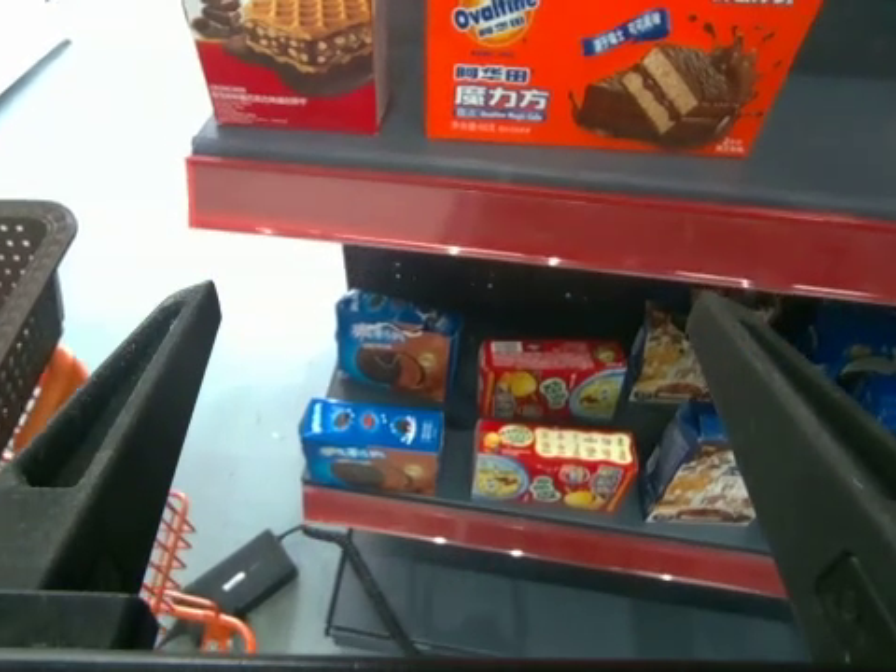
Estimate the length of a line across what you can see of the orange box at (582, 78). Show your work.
Physical size: about 17.3 cm
Edges: (428, 78), (784, 78)
Apparent size = 784 - 428 = 356 px
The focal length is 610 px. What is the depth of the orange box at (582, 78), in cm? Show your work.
Distance from the camera = focal length * physical size / apparent size = 610 * 17.3 / 356 = 29.6 cm
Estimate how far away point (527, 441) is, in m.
0.59
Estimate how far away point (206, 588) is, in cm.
105.8
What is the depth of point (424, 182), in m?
0.33
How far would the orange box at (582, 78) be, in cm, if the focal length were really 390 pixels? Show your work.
Distance from the camera = focal length * physical size / apparent size = 390 * 17.3 / 356 = 19.0 cm
